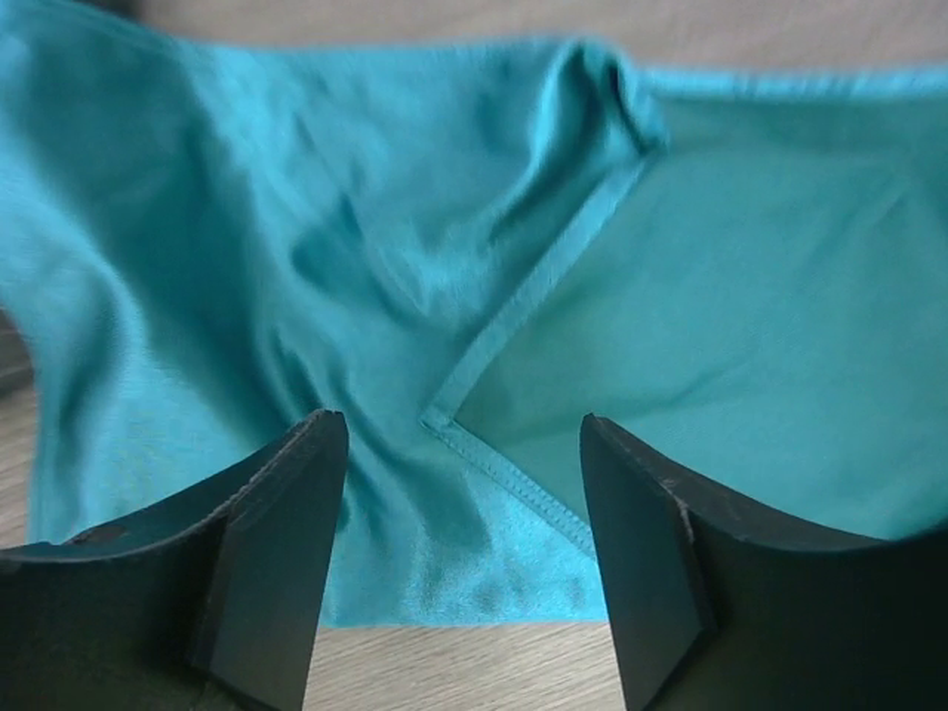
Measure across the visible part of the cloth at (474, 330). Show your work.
Real span: about 20.4 cm
Endpoints: (474, 45), (474, 622)
Apparent span = 622 - 45 = 577 px
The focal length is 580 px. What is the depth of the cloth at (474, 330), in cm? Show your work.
Depth = focal length * real span / apparent span = 580 * 20.4 / 577 = 20.5 cm
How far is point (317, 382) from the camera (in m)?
0.204
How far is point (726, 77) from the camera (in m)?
0.203
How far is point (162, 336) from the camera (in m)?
0.173
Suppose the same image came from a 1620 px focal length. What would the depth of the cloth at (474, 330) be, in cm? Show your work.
Depth = focal length * real span / apparent span = 1620 * 20.4 / 577 = 57.3 cm
